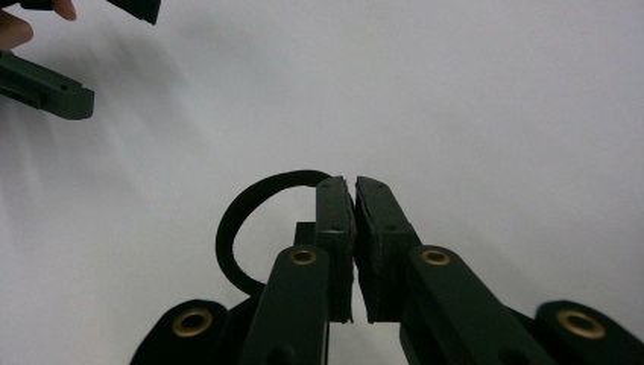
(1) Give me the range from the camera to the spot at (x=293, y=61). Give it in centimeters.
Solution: Close to 25.1 cm.
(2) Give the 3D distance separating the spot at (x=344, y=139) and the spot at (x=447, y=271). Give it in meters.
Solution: That's roughly 0.155 m.
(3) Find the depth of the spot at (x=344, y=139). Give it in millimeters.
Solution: Approximately 211 mm.
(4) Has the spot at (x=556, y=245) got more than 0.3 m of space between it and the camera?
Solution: No
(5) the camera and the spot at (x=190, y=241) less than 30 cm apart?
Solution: Yes
